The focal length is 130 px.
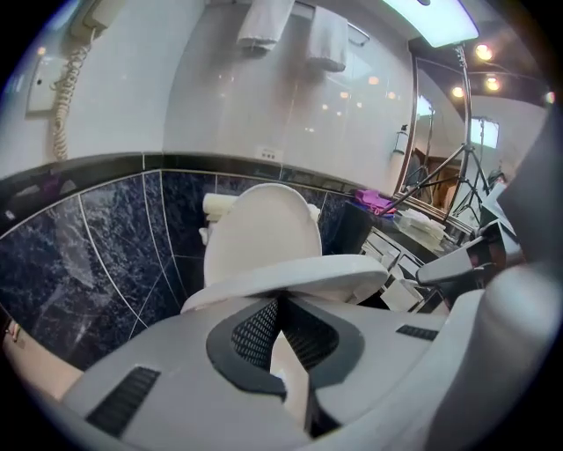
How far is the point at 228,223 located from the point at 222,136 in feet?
1.05

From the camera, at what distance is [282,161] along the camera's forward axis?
0.48 metres

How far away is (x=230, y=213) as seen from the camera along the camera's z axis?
31.9cm

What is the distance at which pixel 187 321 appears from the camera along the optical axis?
5.6 centimetres

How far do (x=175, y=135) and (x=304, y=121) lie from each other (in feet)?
1.57

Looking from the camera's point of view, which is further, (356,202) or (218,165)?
(356,202)

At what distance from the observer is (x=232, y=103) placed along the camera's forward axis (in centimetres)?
35.2

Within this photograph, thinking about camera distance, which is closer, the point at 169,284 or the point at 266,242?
the point at 266,242

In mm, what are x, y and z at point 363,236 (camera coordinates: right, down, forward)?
(353, 55, 499)

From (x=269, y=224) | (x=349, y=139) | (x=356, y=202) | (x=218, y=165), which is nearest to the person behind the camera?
(x=269, y=224)

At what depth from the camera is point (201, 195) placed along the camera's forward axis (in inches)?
18.57

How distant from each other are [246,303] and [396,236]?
497mm

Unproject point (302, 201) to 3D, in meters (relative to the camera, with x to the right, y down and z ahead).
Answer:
(0.063, -0.060, 0.353)

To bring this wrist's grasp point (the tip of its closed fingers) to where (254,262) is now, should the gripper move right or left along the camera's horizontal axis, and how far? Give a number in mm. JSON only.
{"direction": "left", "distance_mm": 78}

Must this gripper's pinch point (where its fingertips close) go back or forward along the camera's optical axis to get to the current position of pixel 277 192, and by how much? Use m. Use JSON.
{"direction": "forward", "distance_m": 0.230}

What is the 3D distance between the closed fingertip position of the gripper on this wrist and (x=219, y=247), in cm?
27.5

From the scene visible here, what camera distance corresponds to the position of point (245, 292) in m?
0.09

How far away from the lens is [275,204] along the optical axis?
0.35m

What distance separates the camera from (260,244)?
36.4 centimetres

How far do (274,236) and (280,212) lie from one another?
68 mm

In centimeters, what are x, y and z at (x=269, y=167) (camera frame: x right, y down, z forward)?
(-3.5, -20.8, 47.5)

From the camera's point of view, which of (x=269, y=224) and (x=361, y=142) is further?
(x=361, y=142)

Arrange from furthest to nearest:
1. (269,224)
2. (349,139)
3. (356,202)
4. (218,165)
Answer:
(356,202) > (349,139) > (218,165) > (269,224)

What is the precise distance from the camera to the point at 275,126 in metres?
0.41

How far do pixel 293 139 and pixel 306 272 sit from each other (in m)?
0.50

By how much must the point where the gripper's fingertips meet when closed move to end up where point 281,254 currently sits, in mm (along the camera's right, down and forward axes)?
(-2, 37, 274)

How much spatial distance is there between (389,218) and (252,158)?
60.0cm
